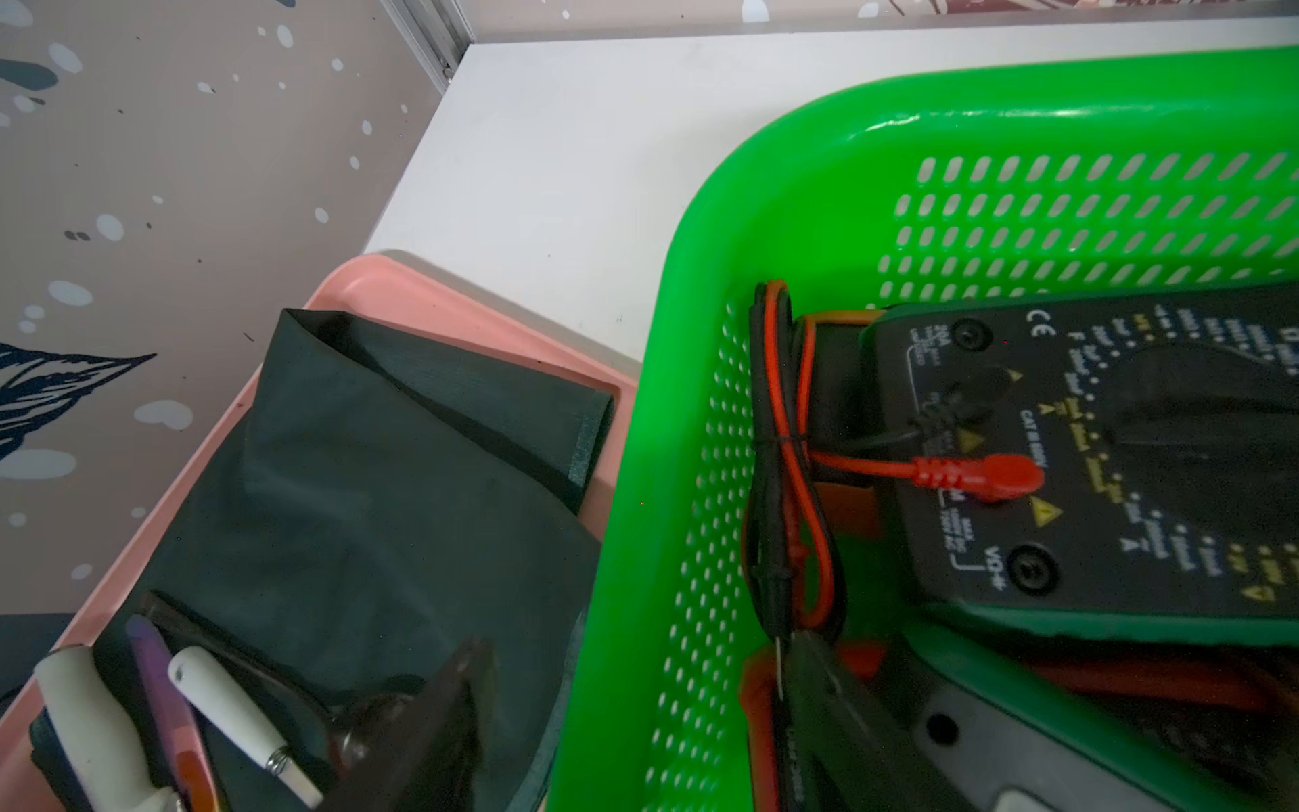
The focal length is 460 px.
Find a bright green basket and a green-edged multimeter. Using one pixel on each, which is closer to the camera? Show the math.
Bright green basket: at (1080, 176), depth ≈ 13.3 cm
Green-edged multimeter: at (1147, 404), depth ≈ 10.6 cm
Depths: 10.6 < 13.3
Answer: green-edged multimeter
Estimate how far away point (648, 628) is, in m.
0.103
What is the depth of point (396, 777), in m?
0.060
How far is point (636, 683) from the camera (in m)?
0.100
